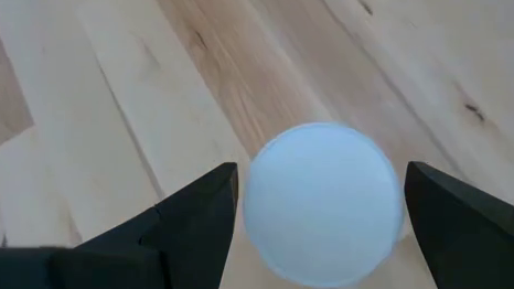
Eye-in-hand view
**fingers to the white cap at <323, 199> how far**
0.013 metres away.

